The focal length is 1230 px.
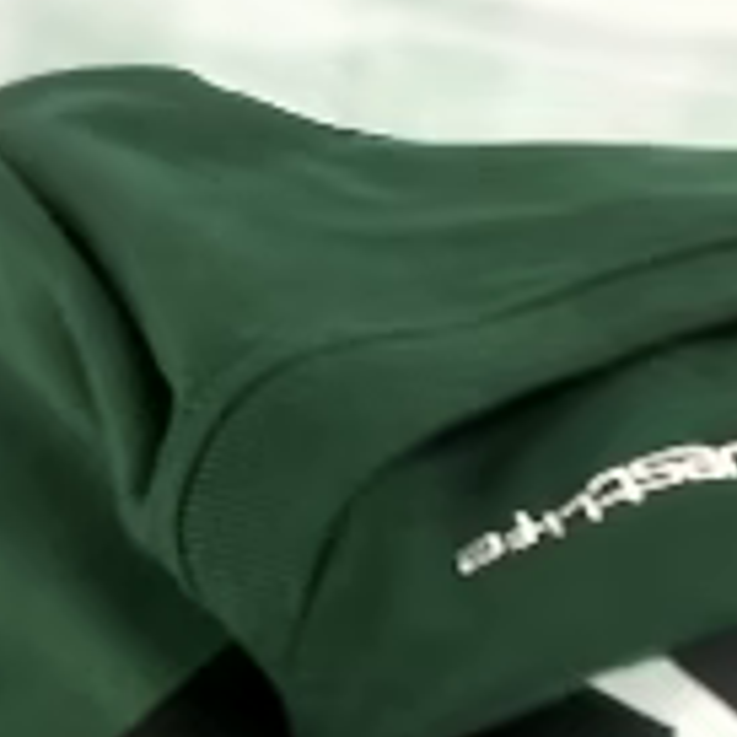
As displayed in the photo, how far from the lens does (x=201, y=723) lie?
142 mm

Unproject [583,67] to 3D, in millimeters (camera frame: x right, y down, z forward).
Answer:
(51, -71, 296)

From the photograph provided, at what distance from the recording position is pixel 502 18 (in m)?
0.296

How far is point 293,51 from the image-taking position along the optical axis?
0.306m

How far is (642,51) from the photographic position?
292 millimetres

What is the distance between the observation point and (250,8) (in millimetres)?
306

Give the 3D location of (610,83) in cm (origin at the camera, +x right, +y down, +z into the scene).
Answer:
(5.7, -6.7, 29.5)

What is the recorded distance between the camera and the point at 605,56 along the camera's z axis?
294 millimetres

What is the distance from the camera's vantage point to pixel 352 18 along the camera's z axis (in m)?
0.302

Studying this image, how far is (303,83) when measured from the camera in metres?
0.307

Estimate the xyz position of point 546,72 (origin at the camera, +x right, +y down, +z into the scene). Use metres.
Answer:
(0.042, -0.070, 0.297)

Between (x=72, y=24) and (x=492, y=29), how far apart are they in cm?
10.7

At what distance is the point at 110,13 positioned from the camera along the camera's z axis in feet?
1.025
